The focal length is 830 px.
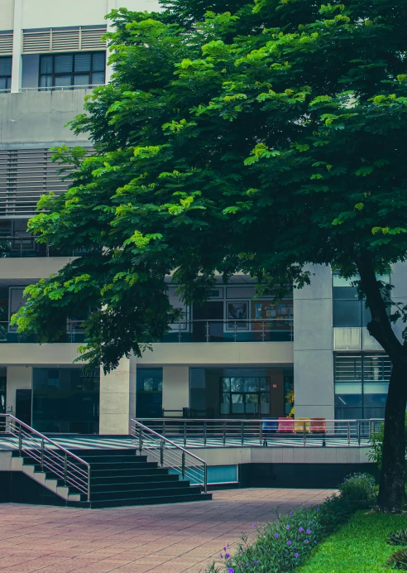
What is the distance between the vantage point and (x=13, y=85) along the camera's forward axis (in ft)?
110

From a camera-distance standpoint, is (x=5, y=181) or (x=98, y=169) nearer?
(x=98, y=169)

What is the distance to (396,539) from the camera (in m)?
11.4

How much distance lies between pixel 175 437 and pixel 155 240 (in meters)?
16.0

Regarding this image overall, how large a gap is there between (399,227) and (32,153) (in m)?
20.2

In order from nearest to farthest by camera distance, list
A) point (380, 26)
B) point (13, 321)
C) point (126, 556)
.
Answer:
point (126, 556) → point (380, 26) → point (13, 321)

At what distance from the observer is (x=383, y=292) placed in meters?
20.1

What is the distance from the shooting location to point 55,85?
3392cm

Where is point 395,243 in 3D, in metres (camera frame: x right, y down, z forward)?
(3.14, -0.69, 13.54)

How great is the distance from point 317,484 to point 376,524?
467 inches

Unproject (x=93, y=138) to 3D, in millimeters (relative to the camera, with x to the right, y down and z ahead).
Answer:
(-2443, -3291, 18490)

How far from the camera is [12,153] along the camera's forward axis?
1214 inches

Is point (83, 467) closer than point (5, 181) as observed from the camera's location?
Yes

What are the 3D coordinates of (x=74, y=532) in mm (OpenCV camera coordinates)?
(-2246, 4282, 14445)

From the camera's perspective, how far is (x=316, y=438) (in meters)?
28.2

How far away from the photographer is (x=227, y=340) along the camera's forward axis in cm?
3412

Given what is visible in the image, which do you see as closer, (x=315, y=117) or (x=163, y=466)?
(x=315, y=117)

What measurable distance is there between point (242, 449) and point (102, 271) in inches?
412

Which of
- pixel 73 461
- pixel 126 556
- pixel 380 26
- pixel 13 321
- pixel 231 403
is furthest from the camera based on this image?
pixel 231 403

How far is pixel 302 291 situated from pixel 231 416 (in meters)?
9.18

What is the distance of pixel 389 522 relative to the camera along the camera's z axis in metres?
13.8

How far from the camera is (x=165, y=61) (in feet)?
53.2

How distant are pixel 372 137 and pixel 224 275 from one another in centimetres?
461
